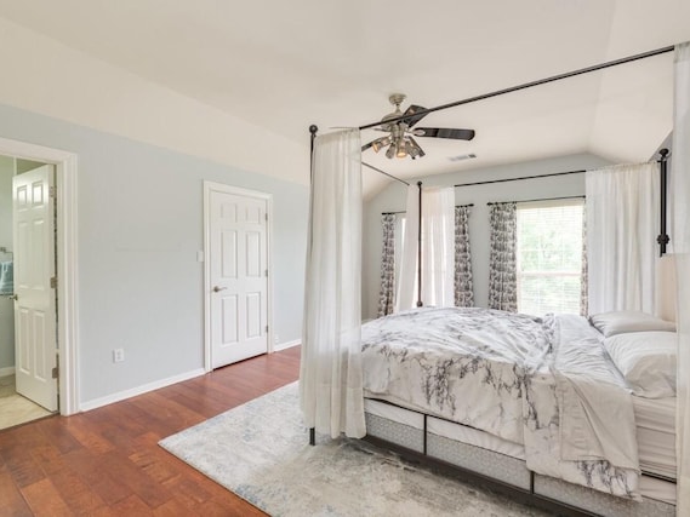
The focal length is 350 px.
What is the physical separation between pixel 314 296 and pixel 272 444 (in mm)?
1097

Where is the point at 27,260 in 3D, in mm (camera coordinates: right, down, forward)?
(-2875, 22, 3124)

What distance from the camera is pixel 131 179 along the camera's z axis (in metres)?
3.25

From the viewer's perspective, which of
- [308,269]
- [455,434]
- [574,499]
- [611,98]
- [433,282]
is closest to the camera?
[574,499]

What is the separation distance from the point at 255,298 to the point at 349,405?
8.67 feet

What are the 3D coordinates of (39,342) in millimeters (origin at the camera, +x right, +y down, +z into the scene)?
(-2672, 732, 3020)

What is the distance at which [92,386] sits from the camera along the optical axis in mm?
2993

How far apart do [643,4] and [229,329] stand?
14.5 feet

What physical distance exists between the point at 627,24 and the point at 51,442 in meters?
4.65

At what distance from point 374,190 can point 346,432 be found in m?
4.84

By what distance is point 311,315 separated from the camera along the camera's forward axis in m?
2.36

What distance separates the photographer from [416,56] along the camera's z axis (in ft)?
8.33

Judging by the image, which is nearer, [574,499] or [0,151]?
[574,499]

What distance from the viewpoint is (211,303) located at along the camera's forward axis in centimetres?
398

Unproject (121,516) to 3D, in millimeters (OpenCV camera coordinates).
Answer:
(-1138, 1318, 1766)

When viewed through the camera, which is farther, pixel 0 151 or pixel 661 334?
pixel 0 151

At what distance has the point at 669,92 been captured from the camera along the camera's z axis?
104 inches

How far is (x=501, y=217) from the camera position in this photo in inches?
205

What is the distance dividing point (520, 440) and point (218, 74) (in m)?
3.25

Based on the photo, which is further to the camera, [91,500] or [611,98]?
[611,98]

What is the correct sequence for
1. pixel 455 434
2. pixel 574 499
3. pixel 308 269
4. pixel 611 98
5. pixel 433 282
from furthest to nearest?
pixel 433 282 > pixel 611 98 > pixel 308 269 > pixel 455 434 > pixel 574 499

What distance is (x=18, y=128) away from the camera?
255 centimetres

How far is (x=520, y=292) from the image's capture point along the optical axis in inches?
207
